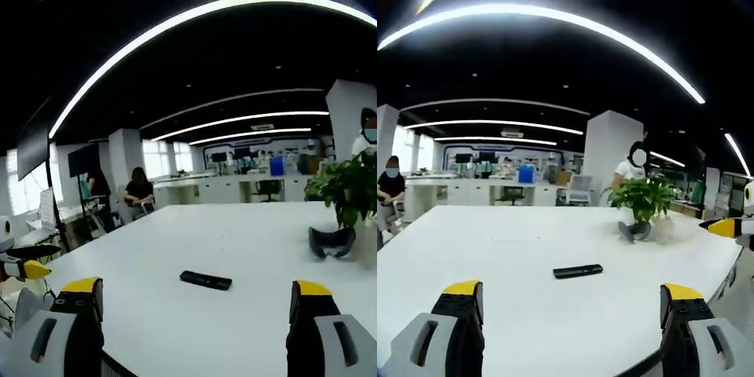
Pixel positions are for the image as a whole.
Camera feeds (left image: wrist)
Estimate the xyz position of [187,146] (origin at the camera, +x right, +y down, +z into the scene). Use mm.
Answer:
(-43, -1327, 5110)

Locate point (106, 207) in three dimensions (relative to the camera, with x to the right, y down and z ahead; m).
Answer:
(-1.244, 0.273, 2.276)

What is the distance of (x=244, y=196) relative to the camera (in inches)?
116.54

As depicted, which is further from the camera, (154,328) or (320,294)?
(154,328)

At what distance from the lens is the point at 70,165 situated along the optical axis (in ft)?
5.559

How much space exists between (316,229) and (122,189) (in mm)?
2815

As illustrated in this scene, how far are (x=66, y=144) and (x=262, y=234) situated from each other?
4576 millimetres

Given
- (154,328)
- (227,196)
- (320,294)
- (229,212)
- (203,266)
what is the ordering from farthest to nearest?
1. (227,196)
2. (229,212)
3. (203,266)
4. (154,328)
5. (320,294)

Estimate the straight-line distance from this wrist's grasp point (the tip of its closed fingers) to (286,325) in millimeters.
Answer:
271

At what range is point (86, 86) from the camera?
1.561 meters

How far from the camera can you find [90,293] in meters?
0.071

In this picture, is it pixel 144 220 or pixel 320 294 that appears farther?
pixel 144 220

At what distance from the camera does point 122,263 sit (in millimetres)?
546

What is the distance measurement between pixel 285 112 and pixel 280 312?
4289 mm

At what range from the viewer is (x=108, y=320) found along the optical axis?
26.3 cm

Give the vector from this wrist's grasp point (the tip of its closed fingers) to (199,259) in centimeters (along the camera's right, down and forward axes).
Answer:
(1.8, 17.6, 40.1)

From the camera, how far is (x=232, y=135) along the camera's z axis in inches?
185.71

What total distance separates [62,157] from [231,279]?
4.443 meters

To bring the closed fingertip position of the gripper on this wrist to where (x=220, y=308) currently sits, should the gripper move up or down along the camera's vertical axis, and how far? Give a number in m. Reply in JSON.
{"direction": "down", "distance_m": 0.201}

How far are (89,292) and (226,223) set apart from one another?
0.794 m

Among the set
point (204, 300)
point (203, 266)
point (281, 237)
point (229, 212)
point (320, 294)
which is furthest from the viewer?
point (229, 212)

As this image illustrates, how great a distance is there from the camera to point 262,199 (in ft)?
11.082

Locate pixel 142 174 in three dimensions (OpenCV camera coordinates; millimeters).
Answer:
(-683, -209, 2395)

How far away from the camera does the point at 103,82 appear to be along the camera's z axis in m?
1.824

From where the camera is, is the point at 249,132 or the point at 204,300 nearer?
the point at 204,300

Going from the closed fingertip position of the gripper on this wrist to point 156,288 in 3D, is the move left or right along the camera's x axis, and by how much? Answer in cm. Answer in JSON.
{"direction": "left", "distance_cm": 10.8}

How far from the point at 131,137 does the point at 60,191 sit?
7.204 feet
